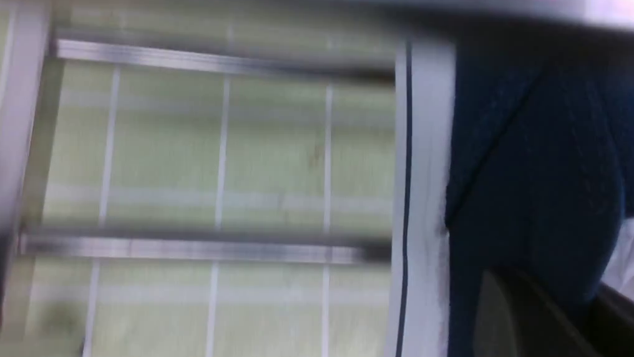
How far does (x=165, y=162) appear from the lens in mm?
255

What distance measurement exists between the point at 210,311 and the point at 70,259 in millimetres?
63

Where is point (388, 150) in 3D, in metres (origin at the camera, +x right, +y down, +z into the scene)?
(0.035, -0.014, 0.274)

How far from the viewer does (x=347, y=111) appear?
0.275 metres

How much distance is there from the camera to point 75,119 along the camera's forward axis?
0.253m

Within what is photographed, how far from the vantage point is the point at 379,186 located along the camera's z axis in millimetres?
268

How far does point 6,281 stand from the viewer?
9.11 inches

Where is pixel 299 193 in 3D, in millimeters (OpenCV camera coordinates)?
(-8, 7, 261)

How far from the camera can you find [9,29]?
0.844 feet

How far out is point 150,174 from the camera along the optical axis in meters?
0.253

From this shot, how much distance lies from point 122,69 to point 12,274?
0.101 meters

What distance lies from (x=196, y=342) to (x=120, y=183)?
77 millimetres

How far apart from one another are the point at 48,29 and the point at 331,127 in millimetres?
139

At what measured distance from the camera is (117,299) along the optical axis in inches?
9.35

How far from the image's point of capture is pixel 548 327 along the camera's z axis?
0.092 m

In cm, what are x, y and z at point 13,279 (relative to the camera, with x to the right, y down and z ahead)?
(-12.5, 4.2, 23.3)

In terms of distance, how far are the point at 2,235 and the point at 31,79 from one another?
0.233 feet
